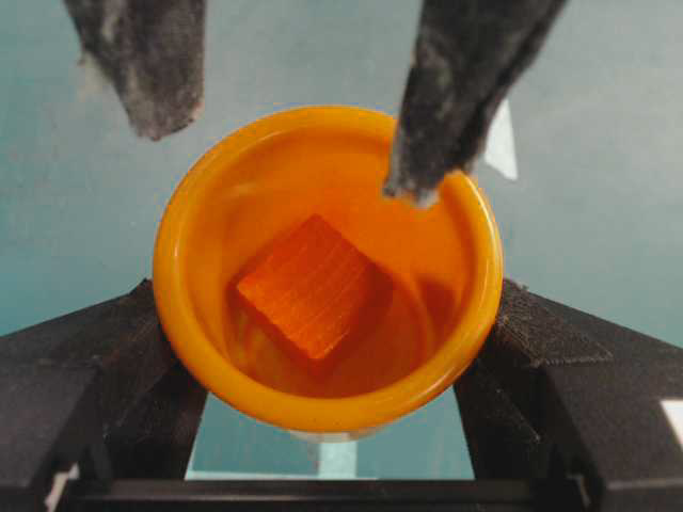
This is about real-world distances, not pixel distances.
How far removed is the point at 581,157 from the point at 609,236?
0.034m

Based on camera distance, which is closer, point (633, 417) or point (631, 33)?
point (633, 417)

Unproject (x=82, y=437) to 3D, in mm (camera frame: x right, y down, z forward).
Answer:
(-32, 24, 88)

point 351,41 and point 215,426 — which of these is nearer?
point 215,426

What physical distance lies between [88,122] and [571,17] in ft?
0.677

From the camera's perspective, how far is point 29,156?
262 mm

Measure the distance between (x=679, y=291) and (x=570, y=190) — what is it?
5.2 centimetres

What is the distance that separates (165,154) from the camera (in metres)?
0.262

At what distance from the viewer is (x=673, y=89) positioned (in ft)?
0.901

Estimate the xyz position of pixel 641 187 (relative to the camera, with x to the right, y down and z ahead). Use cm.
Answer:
(11.8, -2.4, 25.6)

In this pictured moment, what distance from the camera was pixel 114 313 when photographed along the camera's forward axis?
4.44 inches

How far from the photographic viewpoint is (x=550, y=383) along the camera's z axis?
0.092 meters

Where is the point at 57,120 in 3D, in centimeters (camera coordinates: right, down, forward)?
(-10.8, -5.2, 26.9)

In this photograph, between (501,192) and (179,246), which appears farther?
(501,192)

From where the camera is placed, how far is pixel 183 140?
264 mm

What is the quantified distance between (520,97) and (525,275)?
78 mm

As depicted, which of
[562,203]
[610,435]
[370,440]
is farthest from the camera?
[562,203]

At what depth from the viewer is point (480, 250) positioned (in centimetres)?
11.7

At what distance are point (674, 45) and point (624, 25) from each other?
0.073 ft

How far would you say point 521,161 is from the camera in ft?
0.856

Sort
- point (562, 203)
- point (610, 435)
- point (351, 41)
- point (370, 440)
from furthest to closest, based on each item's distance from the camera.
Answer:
point (351, 41), point (562, 203), point (370, 440), point (610, 435)

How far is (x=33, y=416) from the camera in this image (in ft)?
0.279

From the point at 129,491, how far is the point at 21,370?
0.074 feet
